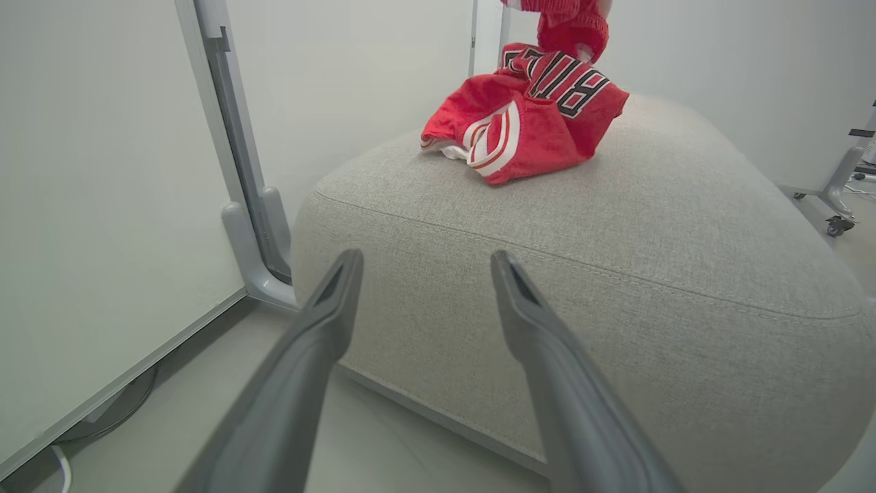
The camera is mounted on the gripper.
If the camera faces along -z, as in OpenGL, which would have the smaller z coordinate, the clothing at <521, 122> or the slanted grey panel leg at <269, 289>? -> The slanted grey panel leg.
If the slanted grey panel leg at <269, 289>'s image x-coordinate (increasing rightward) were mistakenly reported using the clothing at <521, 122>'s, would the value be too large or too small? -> Too large.
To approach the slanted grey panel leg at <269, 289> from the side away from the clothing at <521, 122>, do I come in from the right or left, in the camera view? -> Left.
